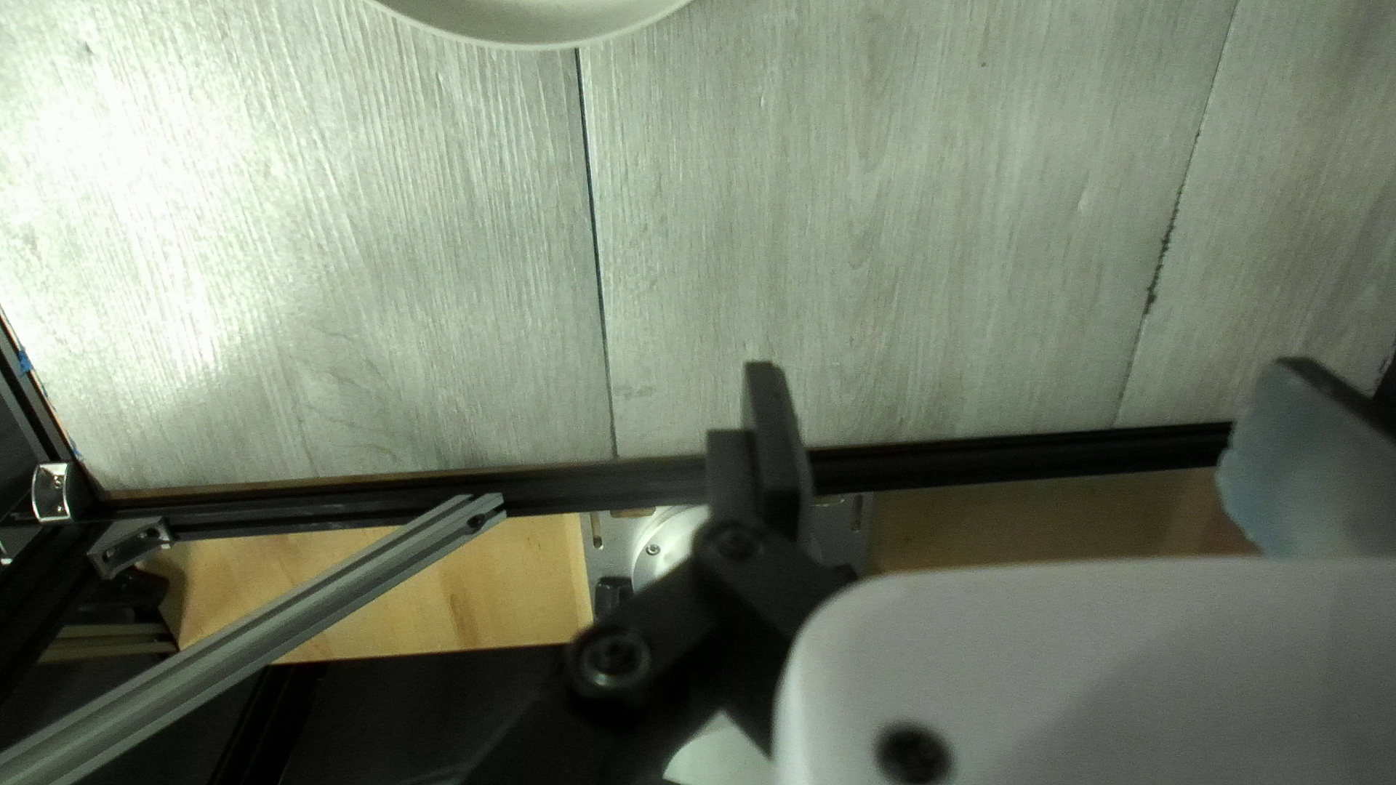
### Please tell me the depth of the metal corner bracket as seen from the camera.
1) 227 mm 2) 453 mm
2) 453 mm

